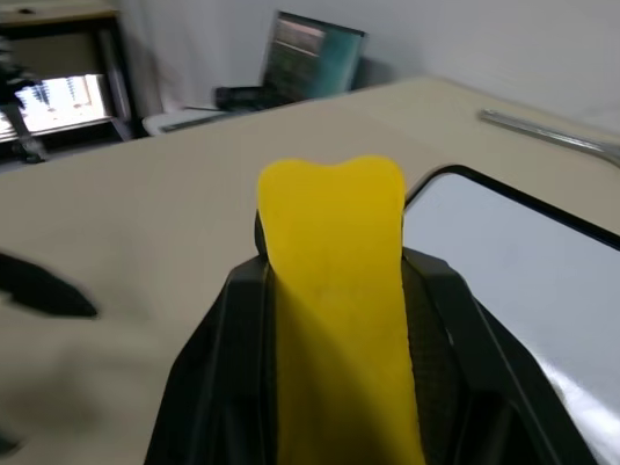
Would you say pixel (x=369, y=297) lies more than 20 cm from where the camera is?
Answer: No.
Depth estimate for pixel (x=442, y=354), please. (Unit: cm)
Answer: About 7 cm.
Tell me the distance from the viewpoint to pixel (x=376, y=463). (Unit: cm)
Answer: About 8 cm.
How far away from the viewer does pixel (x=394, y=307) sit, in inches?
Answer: About 3 in.
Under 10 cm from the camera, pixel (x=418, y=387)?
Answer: Yes.
